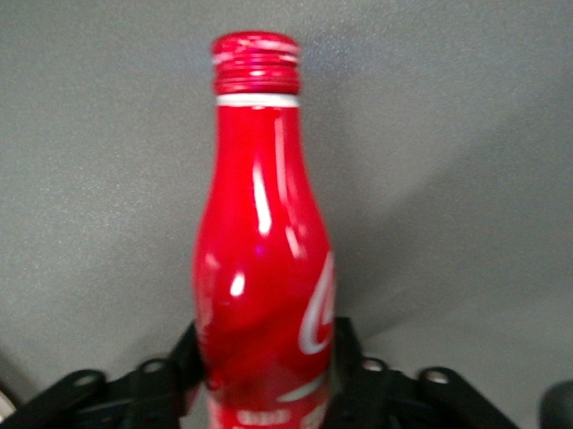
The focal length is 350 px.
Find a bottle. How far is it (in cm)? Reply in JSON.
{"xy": [263, 259], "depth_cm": 10.9}
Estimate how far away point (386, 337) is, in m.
0.158
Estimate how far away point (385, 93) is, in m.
0.134
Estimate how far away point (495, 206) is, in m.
0.143
